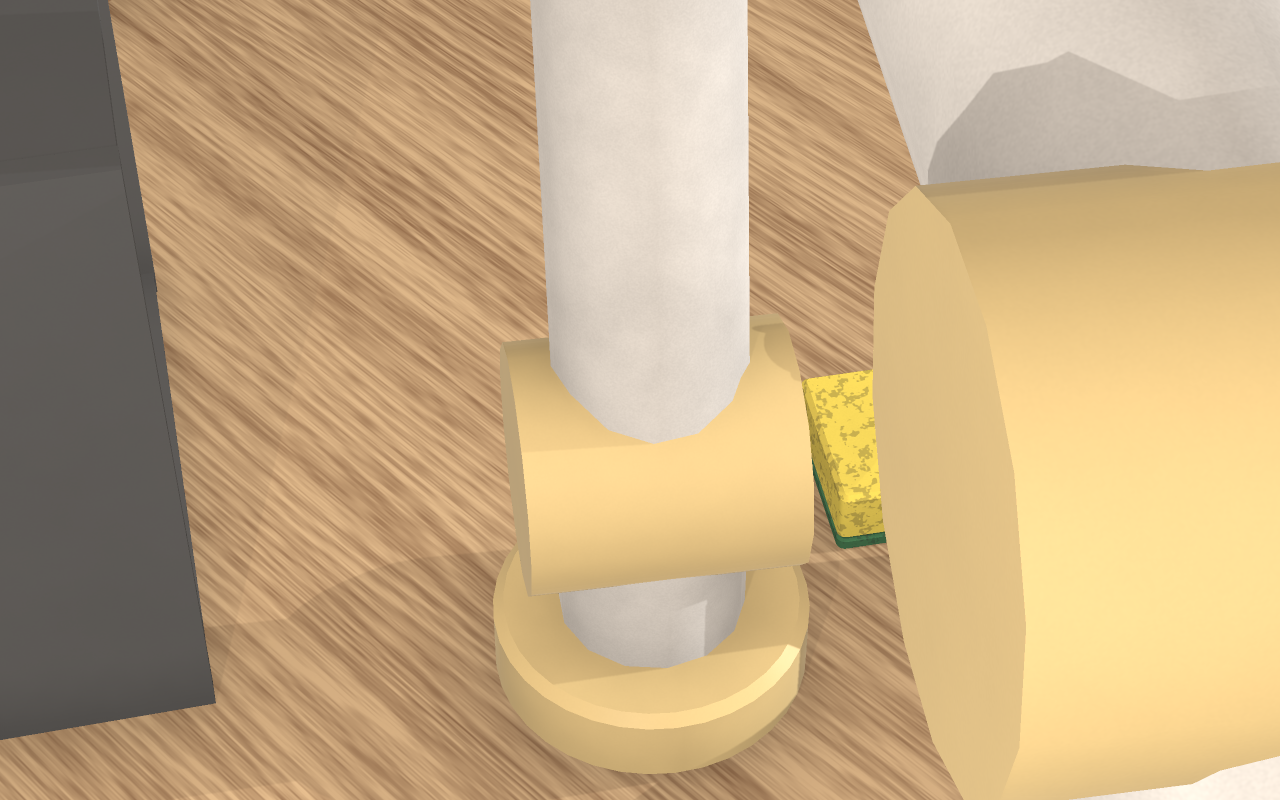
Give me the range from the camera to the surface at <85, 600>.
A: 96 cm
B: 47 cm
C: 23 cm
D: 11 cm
A
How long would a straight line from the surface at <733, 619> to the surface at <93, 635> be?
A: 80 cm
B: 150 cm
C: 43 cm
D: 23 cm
D
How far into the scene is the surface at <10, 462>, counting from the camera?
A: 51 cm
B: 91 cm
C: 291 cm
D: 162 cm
B
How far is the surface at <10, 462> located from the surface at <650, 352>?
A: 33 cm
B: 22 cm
B
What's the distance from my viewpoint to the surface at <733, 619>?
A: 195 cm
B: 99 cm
B
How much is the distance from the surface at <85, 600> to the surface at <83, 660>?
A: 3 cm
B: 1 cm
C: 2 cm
A
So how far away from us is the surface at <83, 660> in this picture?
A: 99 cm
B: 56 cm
A
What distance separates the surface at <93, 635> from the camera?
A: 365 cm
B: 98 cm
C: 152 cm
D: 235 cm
B
